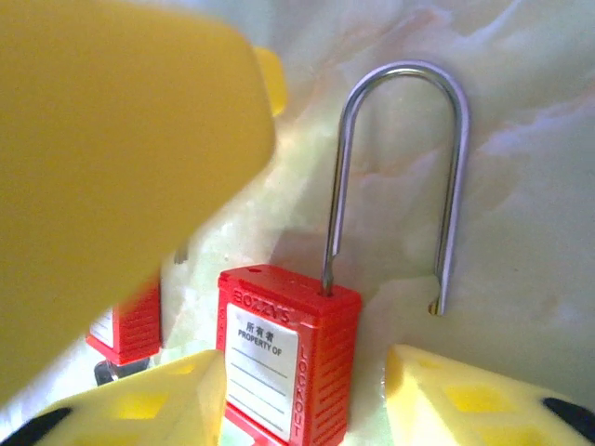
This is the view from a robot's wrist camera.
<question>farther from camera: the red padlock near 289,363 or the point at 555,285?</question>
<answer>the red padlock near 289,363</answer>
